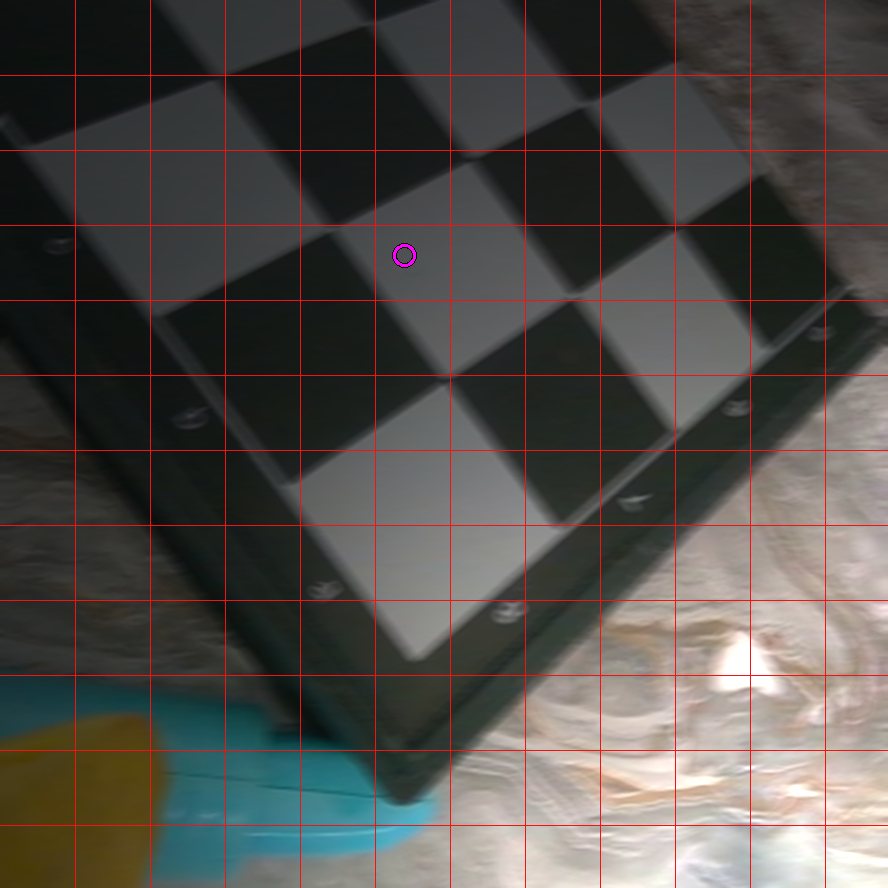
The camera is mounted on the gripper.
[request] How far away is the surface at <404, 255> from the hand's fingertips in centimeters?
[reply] 11.9
